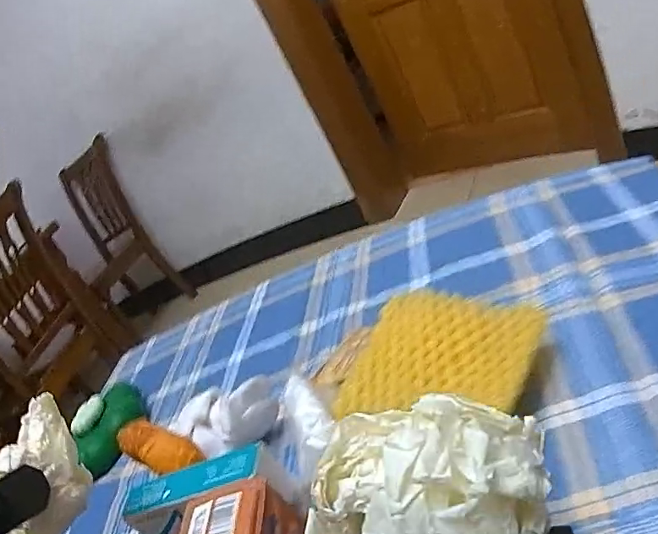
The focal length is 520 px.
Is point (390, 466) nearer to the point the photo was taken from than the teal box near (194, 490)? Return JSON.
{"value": true}
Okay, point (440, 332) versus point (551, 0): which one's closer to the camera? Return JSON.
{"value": "point (440, 332)"}
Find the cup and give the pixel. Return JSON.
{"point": null}
